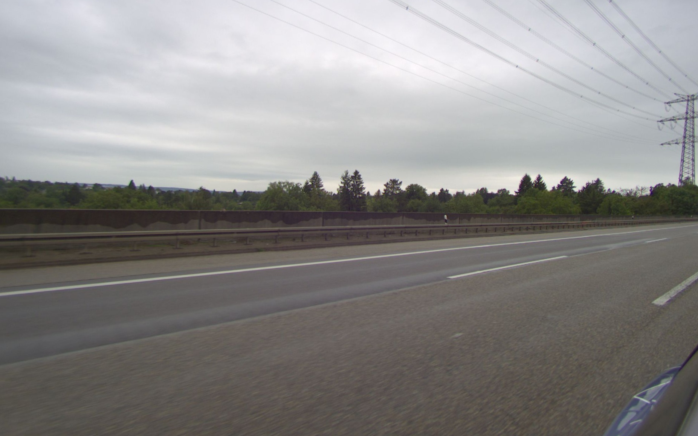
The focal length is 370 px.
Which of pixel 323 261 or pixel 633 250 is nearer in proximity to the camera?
pixel 323 261

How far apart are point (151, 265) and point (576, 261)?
12.3 m

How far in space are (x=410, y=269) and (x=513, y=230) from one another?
2115cm

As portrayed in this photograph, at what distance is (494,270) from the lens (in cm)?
941

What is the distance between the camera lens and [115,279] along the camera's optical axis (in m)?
7.84

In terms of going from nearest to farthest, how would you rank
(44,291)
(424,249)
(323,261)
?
(44,291) < (323,261) < (424,249)

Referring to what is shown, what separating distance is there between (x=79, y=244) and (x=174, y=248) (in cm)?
284

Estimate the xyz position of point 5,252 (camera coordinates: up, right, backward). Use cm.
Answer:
(-96, -992, -1070)

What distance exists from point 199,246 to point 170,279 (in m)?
5.83

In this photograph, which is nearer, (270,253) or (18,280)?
(18,280)

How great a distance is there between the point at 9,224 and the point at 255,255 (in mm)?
7126

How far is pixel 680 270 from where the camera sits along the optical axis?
984cm

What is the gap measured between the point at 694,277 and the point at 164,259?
45.1 ft

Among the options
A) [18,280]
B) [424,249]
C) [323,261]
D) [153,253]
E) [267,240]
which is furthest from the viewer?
[267,240]

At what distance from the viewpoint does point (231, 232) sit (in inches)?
557

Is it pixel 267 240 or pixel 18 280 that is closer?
pixel 18 280

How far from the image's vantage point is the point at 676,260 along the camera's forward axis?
477 inches

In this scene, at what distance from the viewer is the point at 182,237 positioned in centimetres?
1299

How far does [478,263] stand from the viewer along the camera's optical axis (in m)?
10.6

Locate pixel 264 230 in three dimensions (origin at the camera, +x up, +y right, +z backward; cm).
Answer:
(-47, -339, -1507)

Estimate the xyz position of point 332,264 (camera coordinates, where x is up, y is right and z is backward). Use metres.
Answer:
(-1.24, -0.47, -10.38)

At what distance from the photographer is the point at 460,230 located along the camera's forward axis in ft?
85.6

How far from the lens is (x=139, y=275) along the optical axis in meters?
8.28
